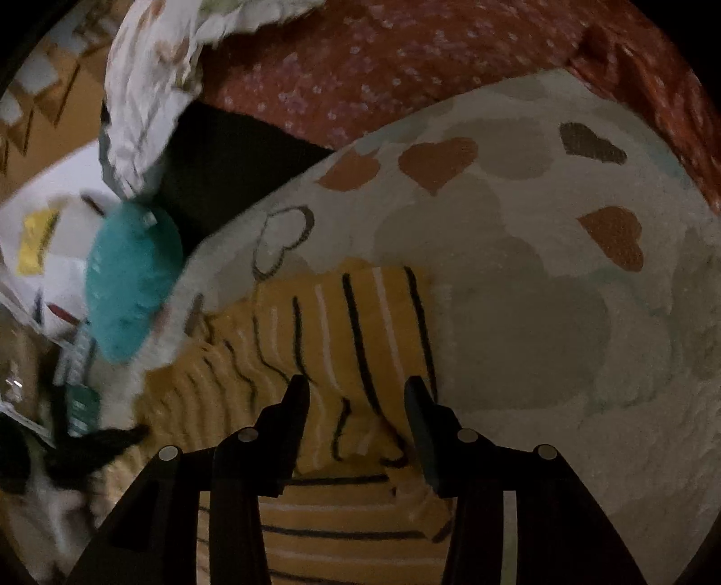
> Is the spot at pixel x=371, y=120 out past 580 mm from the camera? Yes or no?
No.
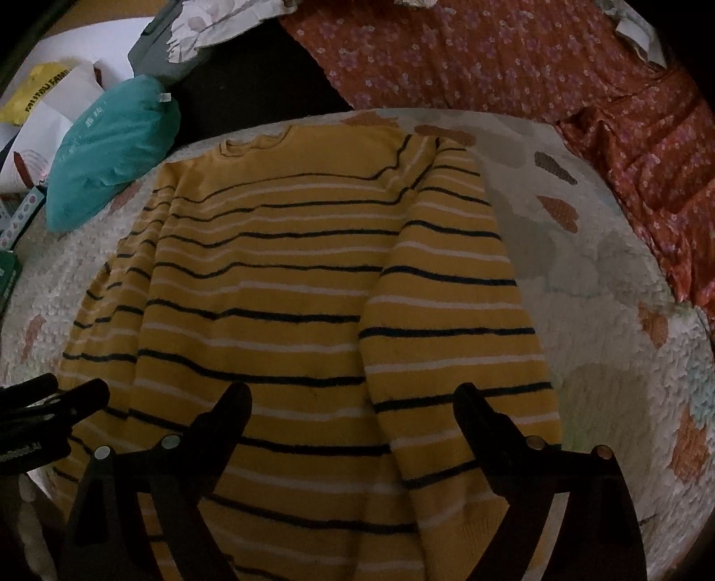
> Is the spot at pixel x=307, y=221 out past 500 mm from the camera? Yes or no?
No.
